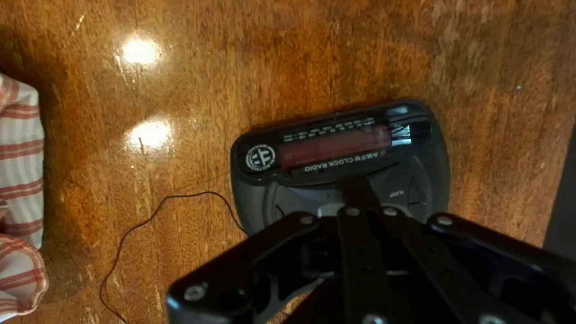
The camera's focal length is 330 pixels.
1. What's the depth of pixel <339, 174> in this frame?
187mm
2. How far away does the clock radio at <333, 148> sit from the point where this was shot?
193mm
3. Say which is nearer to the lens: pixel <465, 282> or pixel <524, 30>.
Pixel <465, 282>
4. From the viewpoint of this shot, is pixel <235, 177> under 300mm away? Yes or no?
Yes
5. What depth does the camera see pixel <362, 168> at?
188mm
